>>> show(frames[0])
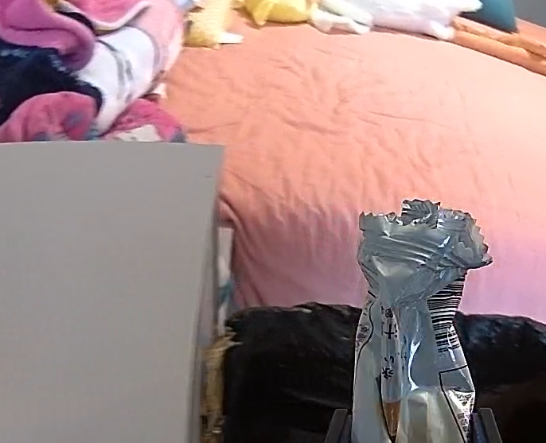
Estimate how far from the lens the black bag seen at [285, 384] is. About 39.7 centimeters.
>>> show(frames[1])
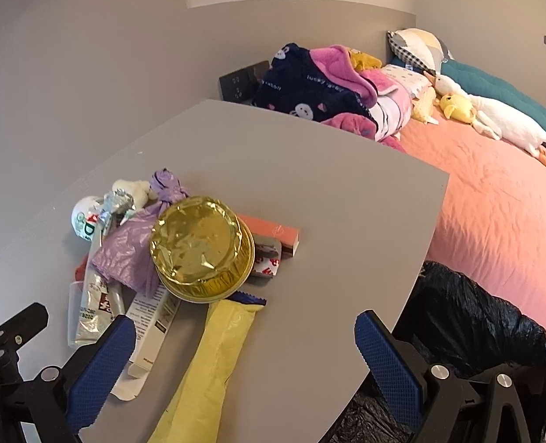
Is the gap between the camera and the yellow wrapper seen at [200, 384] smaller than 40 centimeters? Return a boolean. True
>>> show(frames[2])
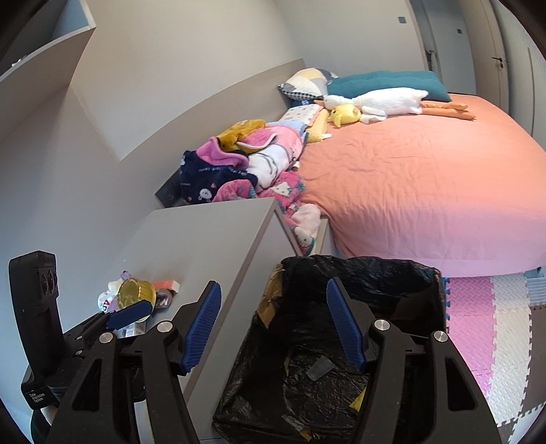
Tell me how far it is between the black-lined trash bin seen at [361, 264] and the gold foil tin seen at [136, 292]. About 39.6 centimeters.
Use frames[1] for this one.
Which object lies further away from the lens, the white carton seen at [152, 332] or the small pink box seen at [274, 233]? The small pink box.
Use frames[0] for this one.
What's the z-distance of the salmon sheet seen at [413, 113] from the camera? About 104.4 centimeters.
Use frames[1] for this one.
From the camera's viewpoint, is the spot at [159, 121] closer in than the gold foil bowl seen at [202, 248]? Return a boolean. False
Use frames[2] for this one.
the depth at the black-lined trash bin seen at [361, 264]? About 36.1 centimeters.
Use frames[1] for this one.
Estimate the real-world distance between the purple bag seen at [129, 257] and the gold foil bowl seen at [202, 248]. About 7.1 centimeters.
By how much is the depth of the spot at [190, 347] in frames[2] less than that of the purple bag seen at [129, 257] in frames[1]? 12.7 centimeters.
